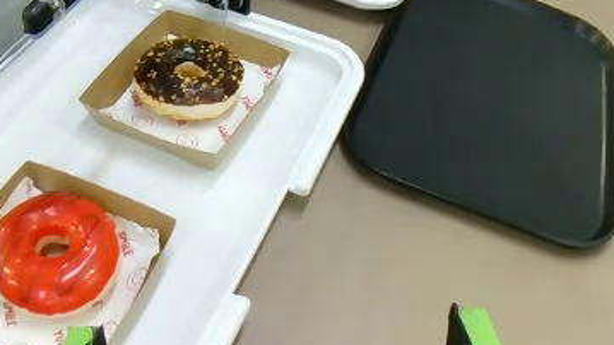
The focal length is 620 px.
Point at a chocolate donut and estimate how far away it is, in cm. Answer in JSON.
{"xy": [187, 79], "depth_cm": 51.6}
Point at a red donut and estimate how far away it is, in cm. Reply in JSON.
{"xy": [43, 284], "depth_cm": 38.5}
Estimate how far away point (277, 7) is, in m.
0.642
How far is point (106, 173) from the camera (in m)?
0.486
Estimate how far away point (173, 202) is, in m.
0.471
